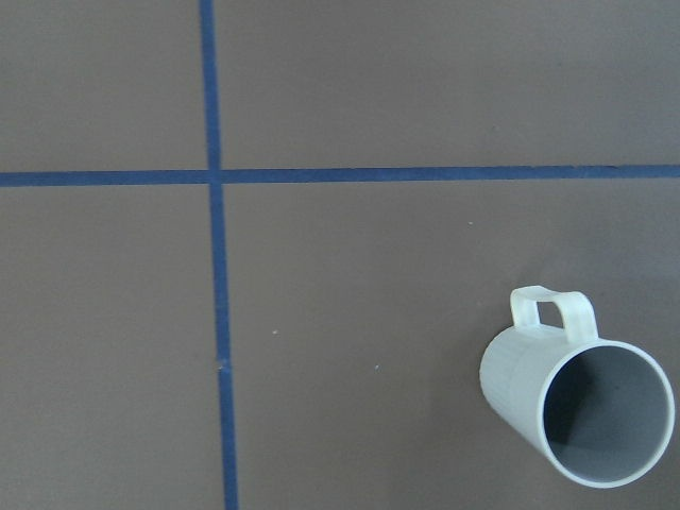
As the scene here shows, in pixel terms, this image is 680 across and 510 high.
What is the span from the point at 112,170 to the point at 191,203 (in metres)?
0.059

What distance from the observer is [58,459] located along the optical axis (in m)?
0.346

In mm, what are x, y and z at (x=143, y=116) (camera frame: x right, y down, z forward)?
(-139, -100, 349)

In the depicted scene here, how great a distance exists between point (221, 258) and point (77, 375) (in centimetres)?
12.9

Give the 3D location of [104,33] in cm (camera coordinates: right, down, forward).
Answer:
(-16.5, -15.8, 34.6)

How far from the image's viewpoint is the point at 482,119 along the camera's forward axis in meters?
0.369

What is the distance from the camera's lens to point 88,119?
346 mm

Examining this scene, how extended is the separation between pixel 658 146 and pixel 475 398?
24.0 cm

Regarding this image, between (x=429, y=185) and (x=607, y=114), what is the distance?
5.86 inches

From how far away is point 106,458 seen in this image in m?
0.348

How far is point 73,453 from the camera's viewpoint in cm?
34.6

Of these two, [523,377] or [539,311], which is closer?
[523,377]

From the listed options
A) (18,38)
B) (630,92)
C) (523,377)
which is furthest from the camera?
(630,92)

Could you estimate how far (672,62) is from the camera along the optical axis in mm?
379

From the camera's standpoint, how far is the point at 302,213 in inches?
14.12

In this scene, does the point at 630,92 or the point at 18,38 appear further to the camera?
the point at 630,92

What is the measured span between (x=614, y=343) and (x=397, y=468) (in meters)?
0.177

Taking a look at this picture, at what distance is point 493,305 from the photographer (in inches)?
14.59

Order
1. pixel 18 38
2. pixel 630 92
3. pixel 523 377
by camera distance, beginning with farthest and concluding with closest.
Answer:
1. pixel 630 92
2. pixel 18 38
3. pixel 523 377

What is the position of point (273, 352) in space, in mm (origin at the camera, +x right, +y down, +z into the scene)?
(-48, 68, 358)

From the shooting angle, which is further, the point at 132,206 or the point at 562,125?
the point at 562,125

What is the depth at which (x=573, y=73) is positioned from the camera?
1.227 feet

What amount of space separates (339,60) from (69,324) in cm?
26.9
